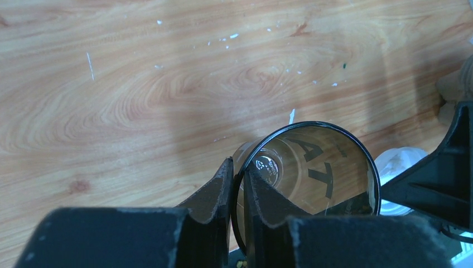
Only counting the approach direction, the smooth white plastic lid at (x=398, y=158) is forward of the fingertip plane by 82 millimeters.
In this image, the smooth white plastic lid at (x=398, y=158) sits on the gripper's right.
